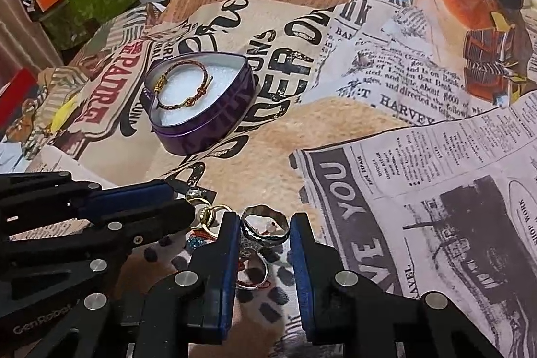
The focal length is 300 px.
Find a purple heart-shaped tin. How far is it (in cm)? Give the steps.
Location: (217, 125)
Edge pixels: (148, 117), (256, 81)
Size in the image = sqrt((256 - 148)^2 + (117 - 81)^2) = 114 px
Real size ≈ 9.8 cm
Distance from the camera = focal length * real size / size in the image = 300 * 9.8 / 114 = 25.8 cm
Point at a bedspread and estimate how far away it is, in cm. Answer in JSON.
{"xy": [438, 191], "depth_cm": 17.0}
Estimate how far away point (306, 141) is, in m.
0.19
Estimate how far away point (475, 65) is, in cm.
27.1
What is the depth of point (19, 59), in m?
1.28
